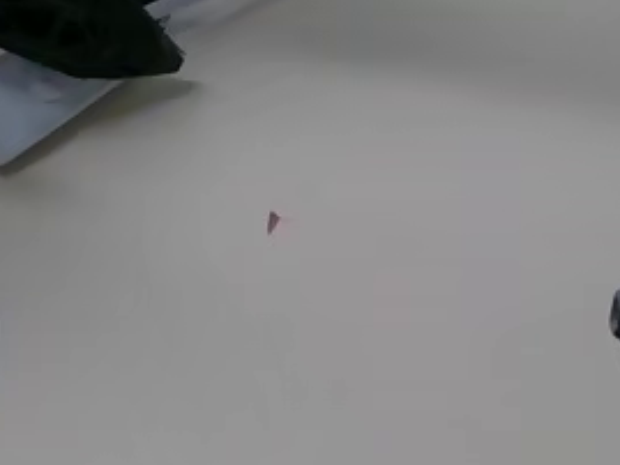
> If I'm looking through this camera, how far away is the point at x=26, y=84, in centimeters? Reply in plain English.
The estimated depth of the point at x=26, y=84 from the camera is 24.9 centimeters.
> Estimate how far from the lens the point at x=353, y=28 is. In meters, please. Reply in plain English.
From the viewpoint of this photo, the point at x=353, y=28 is 0.275 meters away.
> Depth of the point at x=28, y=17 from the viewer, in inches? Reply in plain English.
In camera coordinates, the point at x=28, y=17 has a depth of 9.2 inches.
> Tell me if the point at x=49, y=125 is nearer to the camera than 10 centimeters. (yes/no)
no
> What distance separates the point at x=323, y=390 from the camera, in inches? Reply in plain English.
The camera sees the point at x=323, y=390 at a depth of 7.6 inches.
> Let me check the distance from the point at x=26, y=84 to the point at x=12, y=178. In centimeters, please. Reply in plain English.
The real-world distance between the point at x=26, y=84 and the point at x=12, y=178 is approximately 2.7 centimeters.
